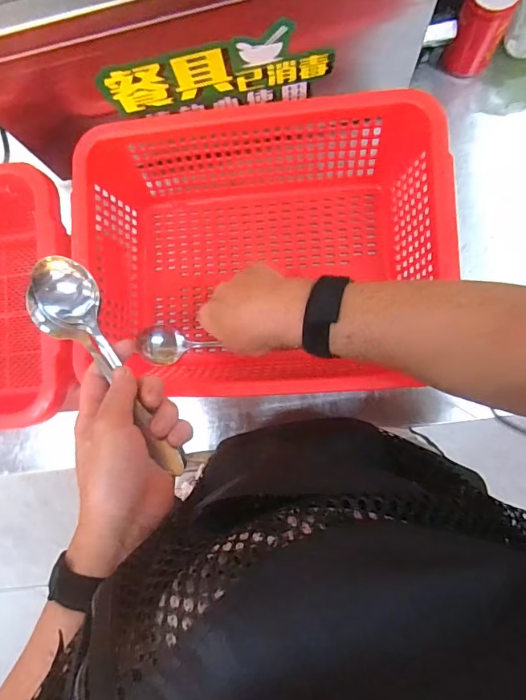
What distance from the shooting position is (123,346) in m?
0.356

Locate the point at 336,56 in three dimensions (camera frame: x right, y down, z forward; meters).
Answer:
(0.065, -0.260, 0.419)

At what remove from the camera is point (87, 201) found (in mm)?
438

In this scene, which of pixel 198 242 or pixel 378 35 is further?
pixel 198 242

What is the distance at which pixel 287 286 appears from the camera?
1.191 ft

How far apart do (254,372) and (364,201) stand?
22.1 cm

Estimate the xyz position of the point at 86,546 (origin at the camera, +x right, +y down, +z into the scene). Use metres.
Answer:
(-0.111, 0.123, 0.275)

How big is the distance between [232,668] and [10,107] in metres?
0.493

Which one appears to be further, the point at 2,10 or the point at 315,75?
the point at 315,75

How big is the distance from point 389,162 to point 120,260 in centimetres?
29.8

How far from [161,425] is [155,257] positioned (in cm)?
26.0

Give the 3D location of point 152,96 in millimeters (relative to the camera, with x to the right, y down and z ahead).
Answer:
(-103, -235, 426)

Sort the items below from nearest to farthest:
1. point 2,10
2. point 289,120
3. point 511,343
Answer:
point 511,343
point 2,10
point 289,120

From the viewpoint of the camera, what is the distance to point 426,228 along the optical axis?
1.400ft

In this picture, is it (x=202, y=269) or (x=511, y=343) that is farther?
(x=202, y=269)

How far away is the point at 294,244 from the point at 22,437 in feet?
1.278

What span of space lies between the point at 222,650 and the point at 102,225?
1.343 feet

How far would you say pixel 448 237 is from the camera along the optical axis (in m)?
0.398

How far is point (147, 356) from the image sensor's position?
48.0 cm

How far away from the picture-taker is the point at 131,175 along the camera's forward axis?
48.5cm

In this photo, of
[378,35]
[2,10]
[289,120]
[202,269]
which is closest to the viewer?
[2,10]

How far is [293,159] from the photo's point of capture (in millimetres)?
482

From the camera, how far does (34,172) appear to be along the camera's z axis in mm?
433
